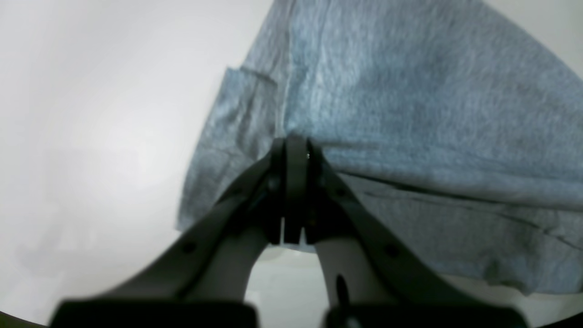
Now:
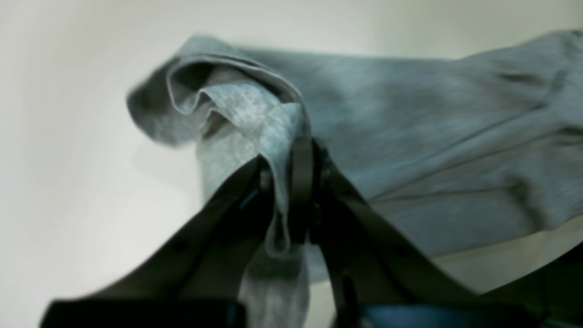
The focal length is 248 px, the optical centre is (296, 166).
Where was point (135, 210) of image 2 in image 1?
[187, 149]
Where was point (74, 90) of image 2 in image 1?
out of view
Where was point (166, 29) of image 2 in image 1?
out of view
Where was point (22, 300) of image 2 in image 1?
[36, 207]
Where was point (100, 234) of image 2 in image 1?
[140, 163]
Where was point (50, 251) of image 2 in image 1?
[79, 164]
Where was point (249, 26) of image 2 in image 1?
out of view
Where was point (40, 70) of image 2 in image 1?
out of view
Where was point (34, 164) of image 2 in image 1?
[79, 54]
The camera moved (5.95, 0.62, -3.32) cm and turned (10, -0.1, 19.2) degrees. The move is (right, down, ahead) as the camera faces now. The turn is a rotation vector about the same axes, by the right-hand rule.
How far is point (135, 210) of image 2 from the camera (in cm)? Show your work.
Same point in image 1: (187, 149)
Lens distortion: small
With the camera's turn undone = (187, 149) rotated by (-10, 0.1, -19.2) degrees = (194, 229)
Parallax in x = 194 - 135 = 59 px
Pixels from centre = 194 - 296 = -102 px
Depth = (focal length * move right - pixels from centre * move ahead) / parallax = (248 * 5.95 - (-102) * (-3.32)) / 59 = (1475.6 - 338.64) / 59 = 1136.96 / 59 = 19.3 cm
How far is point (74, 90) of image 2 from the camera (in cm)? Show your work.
Same point in image 1: out of view, so can't triangulate
Depth by eye: about 19.0 cm
